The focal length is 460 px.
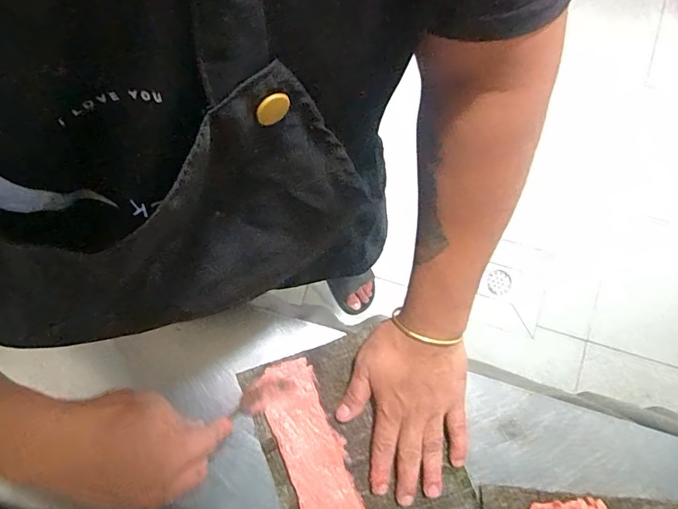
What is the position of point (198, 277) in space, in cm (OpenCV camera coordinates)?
(-8.5, 1.4, 26.8)

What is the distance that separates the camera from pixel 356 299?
1253 millimetres

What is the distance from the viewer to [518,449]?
0.465 m

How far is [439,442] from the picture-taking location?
17.61 inches

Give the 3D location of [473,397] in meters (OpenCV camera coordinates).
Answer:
(0.134, 0.145, 0.464)

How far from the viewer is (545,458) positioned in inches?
18.29

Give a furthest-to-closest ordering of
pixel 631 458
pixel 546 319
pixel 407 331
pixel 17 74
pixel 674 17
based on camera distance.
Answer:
pixel 674 17, pixel 546 319, pixel 631 458, pixel 407 331, pixel 17 74

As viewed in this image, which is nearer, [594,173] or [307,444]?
[307,444]

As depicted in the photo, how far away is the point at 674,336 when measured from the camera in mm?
1308

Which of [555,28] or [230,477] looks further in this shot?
[230,477]

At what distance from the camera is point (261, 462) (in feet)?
1.486

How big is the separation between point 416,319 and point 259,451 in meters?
0.210

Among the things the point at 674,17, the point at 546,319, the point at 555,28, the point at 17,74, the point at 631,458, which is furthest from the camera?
the point at 674,17

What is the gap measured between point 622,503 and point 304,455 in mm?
315

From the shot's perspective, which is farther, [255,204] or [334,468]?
[334,468]

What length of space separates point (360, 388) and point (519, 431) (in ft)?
0.561

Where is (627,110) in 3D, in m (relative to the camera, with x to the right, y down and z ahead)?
(0.893, -0.446, 1.485)

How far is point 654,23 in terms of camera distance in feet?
4.800

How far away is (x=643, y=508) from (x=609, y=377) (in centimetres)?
90.0

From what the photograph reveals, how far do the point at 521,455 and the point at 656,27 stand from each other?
1.543m

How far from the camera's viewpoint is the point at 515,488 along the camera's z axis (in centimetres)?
45.6

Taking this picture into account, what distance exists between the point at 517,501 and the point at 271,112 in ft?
1.474

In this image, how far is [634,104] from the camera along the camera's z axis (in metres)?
1.477
